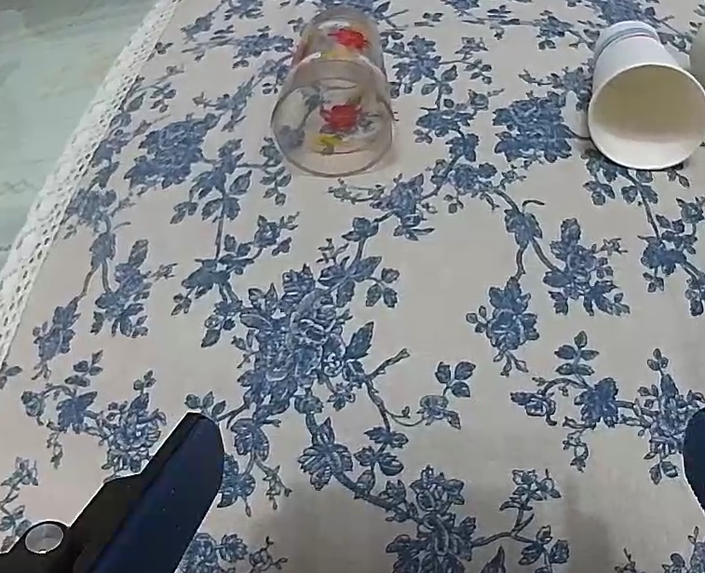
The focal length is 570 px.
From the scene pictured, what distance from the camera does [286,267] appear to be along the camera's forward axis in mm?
286

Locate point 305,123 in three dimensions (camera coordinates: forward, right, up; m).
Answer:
(0.343, -0.031, 0.099)

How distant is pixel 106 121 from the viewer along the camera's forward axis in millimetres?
386

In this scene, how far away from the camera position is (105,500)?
0.284 feet

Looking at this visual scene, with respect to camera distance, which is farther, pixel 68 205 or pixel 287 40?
pixel 287 40

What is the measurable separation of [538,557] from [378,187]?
206 mm

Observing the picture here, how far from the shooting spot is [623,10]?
40.7cm

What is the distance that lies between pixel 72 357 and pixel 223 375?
89 millimetres

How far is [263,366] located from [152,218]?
124 millimetres

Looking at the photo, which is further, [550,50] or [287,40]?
[287,40]

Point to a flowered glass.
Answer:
(335,96)

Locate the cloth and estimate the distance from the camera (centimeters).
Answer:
(363,366), 25.0 centimeters

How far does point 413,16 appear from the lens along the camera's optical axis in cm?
42.1

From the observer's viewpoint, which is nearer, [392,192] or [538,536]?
[538,536]

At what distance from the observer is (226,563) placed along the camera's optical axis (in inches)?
8.15

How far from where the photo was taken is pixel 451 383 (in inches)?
9.41

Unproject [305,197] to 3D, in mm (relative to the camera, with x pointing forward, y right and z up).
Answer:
(314, -26, 49)

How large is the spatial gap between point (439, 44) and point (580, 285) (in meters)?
0.227

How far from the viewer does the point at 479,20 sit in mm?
408
